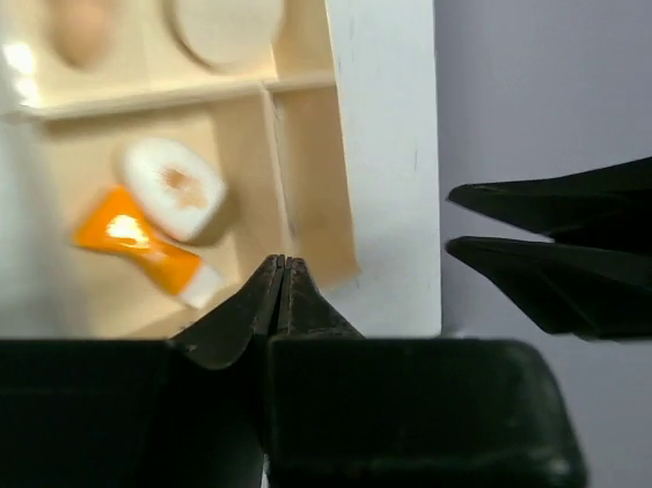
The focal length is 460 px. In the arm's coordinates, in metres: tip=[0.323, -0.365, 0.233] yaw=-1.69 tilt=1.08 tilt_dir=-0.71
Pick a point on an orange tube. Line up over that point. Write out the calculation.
Orange tube: pixel (116, 228)
Spot straight below the gripper: (67, 225)
Error right in the picture ≈ 0.023 m
Error up in the picture ≈ -0.001 m
Picture right, in the arm's axes = (cos(yaw), sin(yaw)) = (cos(-1.69), sin(-1.69)) = (-0.119, -0.993)
Picture up, in the arm's axes = (-sin(yaw), cos(yaw)) = (0.993, -0.119)
Move = error right × picture right + error up × picture up = 0.023 × (-0.119, -0.993) + (-0.001) × (0.993, -0.119) = (-0.004, -0.023) m
New position = tip + move = (0.323, -0.365) + (-0.004, -0.023) = (0.319, -0.388) m
Length of the move = √((-0.004)² + (-0.023)²) = 0.023 m
Lined up before moving (within 0.02 m)? 0.023 ≥ 0.02, so no
